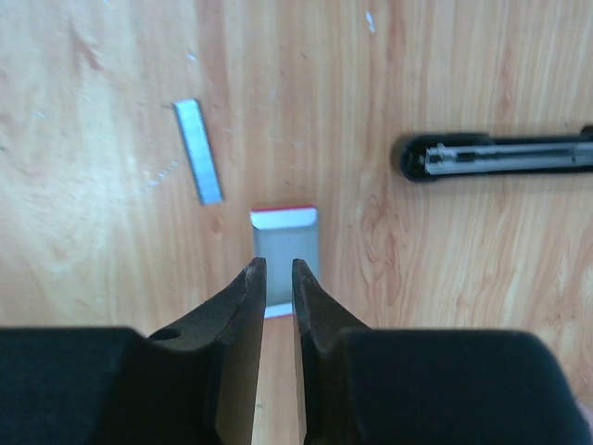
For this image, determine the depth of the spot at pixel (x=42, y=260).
approx. 205 mm
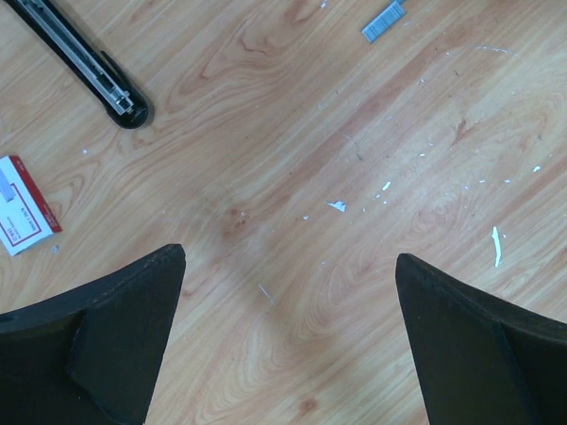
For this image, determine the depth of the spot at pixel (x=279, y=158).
approx. 296 mm
